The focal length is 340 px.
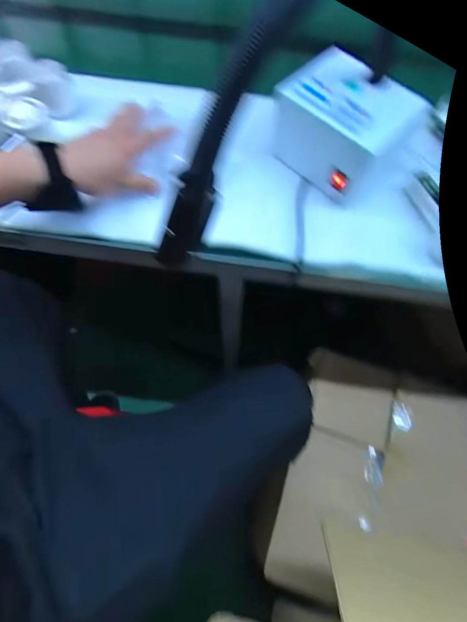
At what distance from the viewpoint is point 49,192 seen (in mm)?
417

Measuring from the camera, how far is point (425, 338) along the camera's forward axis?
0.750 metres

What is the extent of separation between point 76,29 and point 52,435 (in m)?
1.072

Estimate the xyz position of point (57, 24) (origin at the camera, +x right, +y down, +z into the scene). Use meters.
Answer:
(-0.507, -0.826, 0.974)

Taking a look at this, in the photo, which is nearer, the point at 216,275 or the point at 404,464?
the point at 216,275

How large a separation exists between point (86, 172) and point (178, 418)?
0.356 metres

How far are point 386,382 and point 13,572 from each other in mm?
757

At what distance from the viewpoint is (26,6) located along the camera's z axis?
40.19 inches

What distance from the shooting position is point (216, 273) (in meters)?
0.519

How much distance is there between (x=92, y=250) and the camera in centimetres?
48.8

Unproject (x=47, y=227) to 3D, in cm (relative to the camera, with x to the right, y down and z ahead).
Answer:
(-25.4, -11.4, 46.0)

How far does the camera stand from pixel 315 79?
46.2 centimetres

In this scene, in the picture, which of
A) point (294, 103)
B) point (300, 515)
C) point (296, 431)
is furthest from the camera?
point (300, 515)

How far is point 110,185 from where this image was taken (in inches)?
18.15

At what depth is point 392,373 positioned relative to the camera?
0.798 meters

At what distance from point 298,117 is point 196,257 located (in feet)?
0.822

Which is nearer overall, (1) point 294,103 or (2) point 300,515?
(1) point 294,103

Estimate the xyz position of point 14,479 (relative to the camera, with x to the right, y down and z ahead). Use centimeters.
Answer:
(-23.5, 18.1, 36.3)

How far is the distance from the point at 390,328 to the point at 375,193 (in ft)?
1.165

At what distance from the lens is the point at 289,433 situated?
52.0cm

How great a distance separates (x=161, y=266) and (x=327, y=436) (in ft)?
1.695

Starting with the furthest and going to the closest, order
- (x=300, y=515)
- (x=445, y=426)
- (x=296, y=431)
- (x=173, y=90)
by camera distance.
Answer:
(x=445, y=426) → (x=300, y=515) → (x=173, y=90) → (x=296, y=431)
